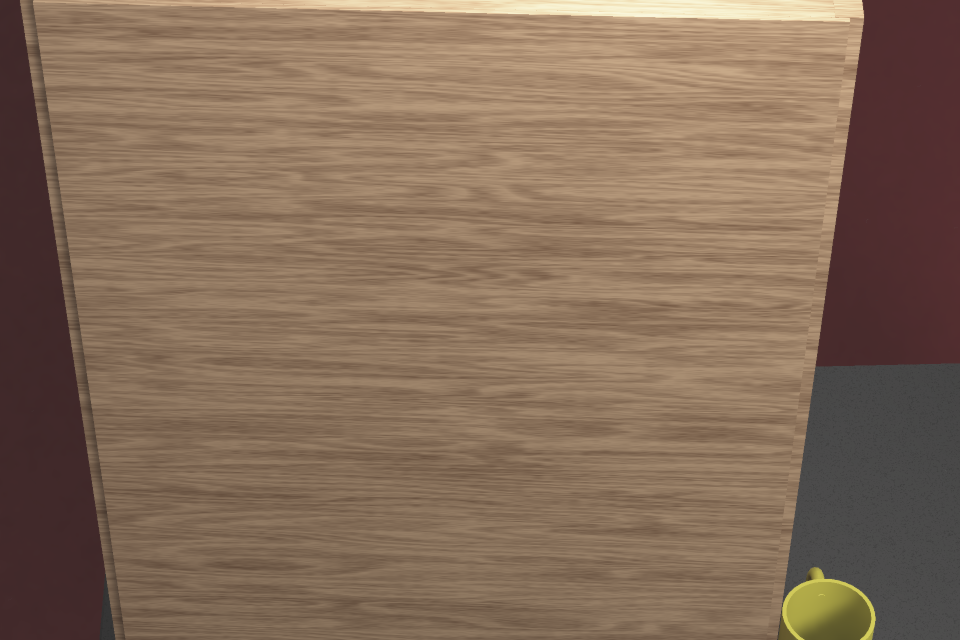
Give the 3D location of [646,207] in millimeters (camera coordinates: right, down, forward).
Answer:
(104, -70, 1572)

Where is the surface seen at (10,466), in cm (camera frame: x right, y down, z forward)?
(-54.8, 17.1, 295.1)

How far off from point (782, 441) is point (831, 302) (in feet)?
4.81

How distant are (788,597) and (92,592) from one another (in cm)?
113.7

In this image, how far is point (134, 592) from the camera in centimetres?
184.9

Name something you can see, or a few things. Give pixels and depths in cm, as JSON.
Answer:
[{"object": "mug", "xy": [826, 611], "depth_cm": 193.2}]

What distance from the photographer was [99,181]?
1571mm

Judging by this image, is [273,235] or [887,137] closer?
[273,235]

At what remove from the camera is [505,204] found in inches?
61.96

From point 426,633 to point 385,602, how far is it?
1.79 inches

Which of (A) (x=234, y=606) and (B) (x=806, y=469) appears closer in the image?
(A) (x=234, y=606)

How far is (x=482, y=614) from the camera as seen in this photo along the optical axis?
1.85 metres

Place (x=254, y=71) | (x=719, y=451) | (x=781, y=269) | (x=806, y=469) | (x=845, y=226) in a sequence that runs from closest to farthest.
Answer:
(x=254, y=71), (x=781, y=269), (x=719, y=451), (x=806, y=469), (x=845, y=226)

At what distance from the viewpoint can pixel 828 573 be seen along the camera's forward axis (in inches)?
80.39

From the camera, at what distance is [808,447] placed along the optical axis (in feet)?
7.03

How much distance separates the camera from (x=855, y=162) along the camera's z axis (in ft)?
11.00

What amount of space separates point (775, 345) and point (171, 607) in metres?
0.51

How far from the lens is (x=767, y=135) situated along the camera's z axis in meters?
1.53
